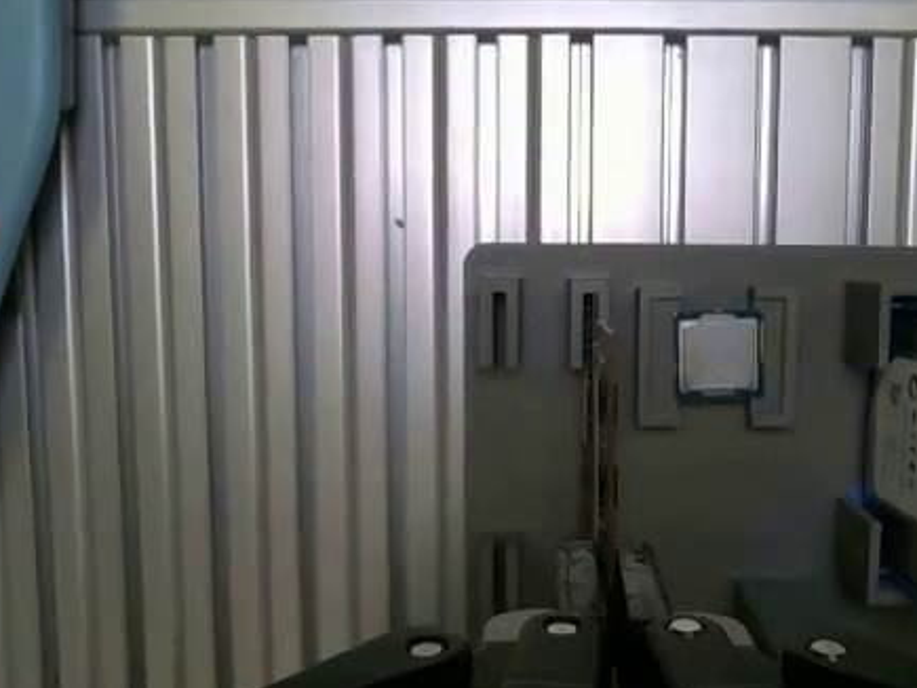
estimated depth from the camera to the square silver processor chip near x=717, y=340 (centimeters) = 34
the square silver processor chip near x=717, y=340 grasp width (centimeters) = 3
